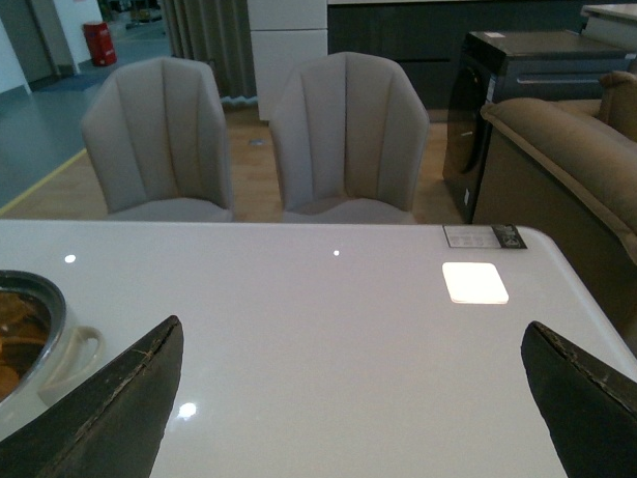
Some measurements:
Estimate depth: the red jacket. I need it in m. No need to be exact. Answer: red jacket not visible
depth of the pot
I need it in m. No need to be exact. Answer: 0.46
depth of point <418, 121>
I need it in m. No need to be exact. Answer: 1.19
